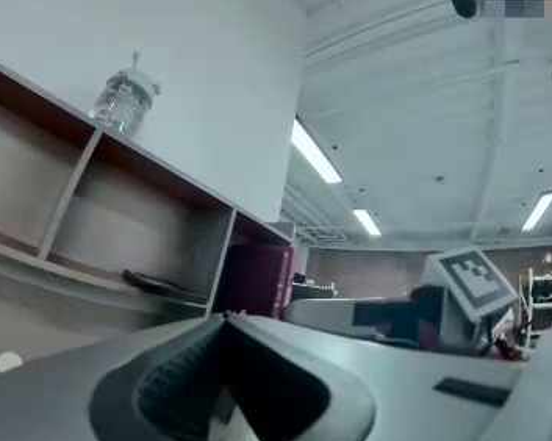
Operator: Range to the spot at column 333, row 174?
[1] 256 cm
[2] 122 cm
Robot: 1
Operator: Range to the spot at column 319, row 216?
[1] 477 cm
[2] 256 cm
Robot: 1
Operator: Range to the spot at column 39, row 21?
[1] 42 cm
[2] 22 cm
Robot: 2
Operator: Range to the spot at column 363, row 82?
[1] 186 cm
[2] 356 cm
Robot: 1
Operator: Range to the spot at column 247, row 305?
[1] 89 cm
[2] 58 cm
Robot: 2
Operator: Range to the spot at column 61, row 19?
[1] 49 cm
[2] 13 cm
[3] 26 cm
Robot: 3
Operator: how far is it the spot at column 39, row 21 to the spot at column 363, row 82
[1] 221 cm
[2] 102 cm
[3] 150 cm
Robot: 1
